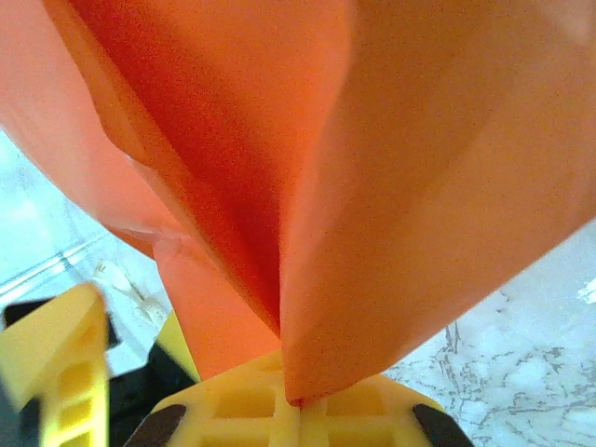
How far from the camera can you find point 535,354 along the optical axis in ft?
0.36

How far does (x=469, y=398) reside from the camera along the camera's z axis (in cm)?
14.2

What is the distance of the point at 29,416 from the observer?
0.356 ft

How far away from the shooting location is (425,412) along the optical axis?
0.202ft

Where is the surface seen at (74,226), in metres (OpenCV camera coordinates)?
(-0.316, 0.000, 0.513)

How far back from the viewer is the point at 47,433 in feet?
0.37

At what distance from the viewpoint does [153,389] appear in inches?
7.39

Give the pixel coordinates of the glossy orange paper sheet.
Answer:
[419,186]

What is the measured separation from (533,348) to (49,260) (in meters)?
0.95

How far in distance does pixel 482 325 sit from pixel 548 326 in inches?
0.77

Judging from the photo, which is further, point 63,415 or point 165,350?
point 165,350

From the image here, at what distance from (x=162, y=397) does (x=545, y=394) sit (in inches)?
6.59

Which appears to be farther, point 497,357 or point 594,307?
point 497,357

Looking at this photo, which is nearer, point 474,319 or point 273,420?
point 273,420

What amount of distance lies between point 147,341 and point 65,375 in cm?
54.7

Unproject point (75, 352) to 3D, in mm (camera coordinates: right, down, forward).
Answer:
(-73, 41, 119)

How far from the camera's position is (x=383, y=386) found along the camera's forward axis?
71 millimetres

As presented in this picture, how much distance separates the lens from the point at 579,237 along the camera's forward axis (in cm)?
8.5
